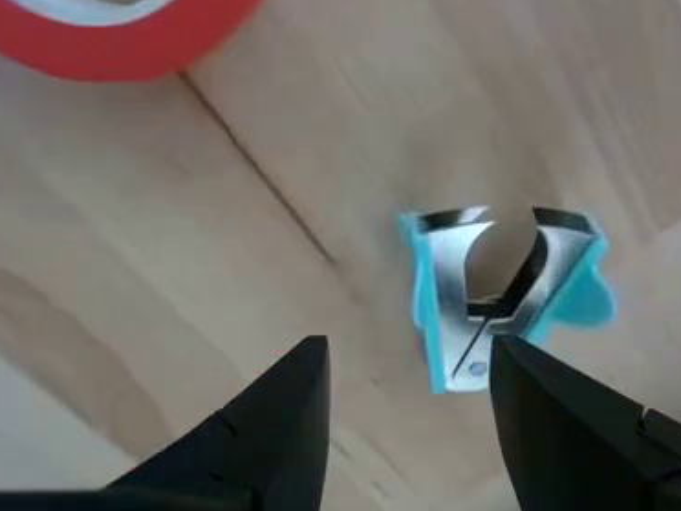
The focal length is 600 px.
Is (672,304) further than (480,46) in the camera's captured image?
Yes

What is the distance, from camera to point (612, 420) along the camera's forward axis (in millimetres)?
74

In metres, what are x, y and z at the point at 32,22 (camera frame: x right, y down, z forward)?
(-0.052, -0.039, 0.104)

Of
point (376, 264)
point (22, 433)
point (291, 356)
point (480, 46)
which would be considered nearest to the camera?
point (291, 356)

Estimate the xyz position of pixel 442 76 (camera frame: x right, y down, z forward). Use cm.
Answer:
(2.2, -3.8, 12.7)

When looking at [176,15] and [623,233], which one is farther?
[623,233]

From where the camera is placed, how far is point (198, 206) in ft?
0.457

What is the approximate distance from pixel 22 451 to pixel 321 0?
144 millimetres

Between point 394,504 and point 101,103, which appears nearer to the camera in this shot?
point 101,103

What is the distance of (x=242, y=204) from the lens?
139mm

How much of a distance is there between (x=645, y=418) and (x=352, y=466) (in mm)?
113

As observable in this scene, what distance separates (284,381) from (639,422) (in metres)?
0.048

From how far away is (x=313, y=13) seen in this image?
0.122m

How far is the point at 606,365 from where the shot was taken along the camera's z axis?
159mm

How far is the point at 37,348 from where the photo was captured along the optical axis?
155 mm

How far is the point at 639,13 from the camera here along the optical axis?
122mm

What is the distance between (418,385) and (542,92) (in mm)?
81

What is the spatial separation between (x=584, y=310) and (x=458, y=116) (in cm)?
5.4

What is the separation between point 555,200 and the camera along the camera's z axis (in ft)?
0.456

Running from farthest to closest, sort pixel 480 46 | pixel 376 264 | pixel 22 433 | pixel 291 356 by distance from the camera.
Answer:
pixel 22 433 → pixel 376 264 → pixel 480 46 → pixel 291 356

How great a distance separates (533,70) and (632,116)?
26mm

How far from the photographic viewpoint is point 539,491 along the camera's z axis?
0.090 m

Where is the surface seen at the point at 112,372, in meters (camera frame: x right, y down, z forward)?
(-0.059, 0.031, 0.159)
